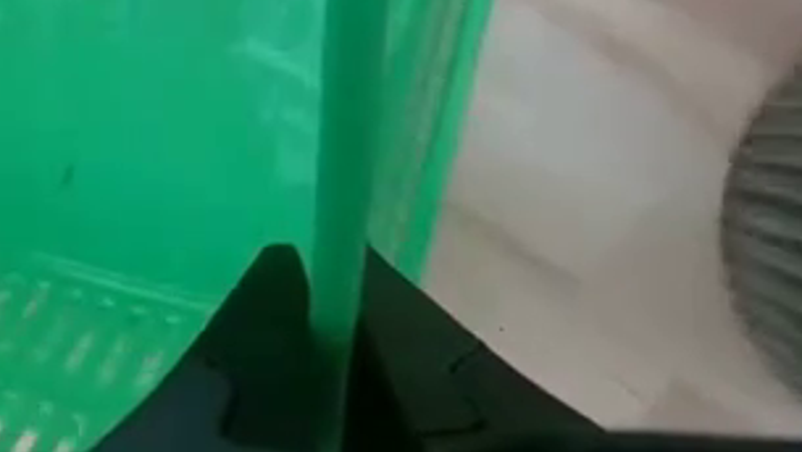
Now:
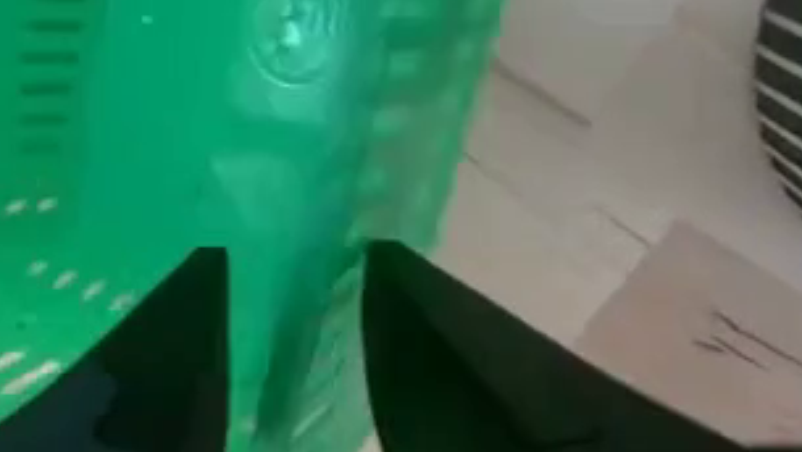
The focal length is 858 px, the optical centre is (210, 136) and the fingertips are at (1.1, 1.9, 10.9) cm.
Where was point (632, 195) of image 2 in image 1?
[628, 356]
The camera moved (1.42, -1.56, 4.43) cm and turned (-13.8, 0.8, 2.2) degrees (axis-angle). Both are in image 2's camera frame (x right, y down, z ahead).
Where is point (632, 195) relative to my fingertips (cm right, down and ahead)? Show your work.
Match in image 1: (628, 356)
Lens distortion: small
With the camera's turn undone = (628, 356) rotated by (13.8, -0.8, -2.2) degrees = (605, 129)
Shift in y = 129 − 195 = -66 px
Pixels from centre = 129 − 136 = -7 px
Depth = (focal length × move down − pixels from centre × move ahead) / shift = (858 × (-1.56) − (-7) × 4.43) / (-66) = (-1338.48 − (-31.01)) / (-66) = -1307.47 / (-66) = 19.8 cm
Right of the camera = (x − centre x) × depth / focal length = (632 − 210) × 19.8 / 858 = 9.7 cm
Down from the camera = (y − centre y) × depth / focal length = (195 − 136) × 19.8 / 858 = 1.4 cm
Offset = (right, down, depth) − fingertips = (9.7, 1.4, 19.8) − (1.1, 1.9, 10.9) = (8.6, -0.5, 8.9) cm
Between the fingers? no
